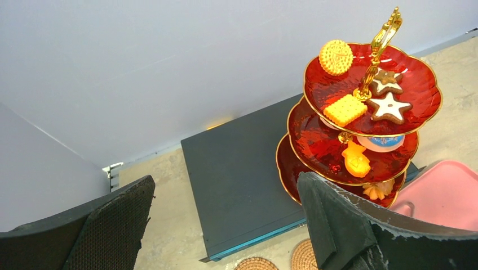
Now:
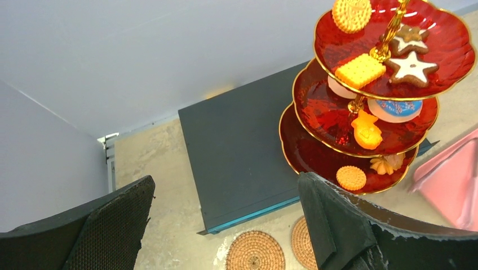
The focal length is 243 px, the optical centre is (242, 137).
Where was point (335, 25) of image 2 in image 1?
[322, 68]
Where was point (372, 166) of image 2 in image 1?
[365, 192]
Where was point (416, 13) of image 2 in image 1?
[390, 59]
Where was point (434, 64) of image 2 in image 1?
[408, 104]
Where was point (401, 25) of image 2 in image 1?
[379, 69]
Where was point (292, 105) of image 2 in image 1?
[287, 136]
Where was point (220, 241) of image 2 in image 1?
[221, 268]
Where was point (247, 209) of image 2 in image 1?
[247, 236]
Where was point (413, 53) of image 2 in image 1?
[390, 93]
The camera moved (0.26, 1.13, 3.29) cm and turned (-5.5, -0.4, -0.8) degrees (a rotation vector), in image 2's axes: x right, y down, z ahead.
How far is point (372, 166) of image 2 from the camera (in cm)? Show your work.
Same point in image 1: (365, 192)
Lens distortion: small
Corrected for the turn = (365, 192) rotated by (5.5, 0.4, 0.8) degrees = (364, 170)
Shift in x = 364 − 372 = -8 px, too small to triangulate
Estimated depth ≈ 42.5 cm
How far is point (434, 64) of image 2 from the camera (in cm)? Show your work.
Same point in image 1: (408, 104)
Lens distortion: small
Corrected for the turn = (408, 104) rotated by (5.5, 0.4, 0.8) degrees = (414, 82)
Shift in x = 414 − 434 = -20 px
Pixels from centre = 414 − 242 = 172 px
Depth = (focal length × move right − pixels from centre × move ahead) ÷ shift = (243 × 0.26 − 172 × 3.29) ÷ (-20) = (63.18 − 565.88) ÷ (-20) = -502.7 ÷ (-20) = 25.1 cm
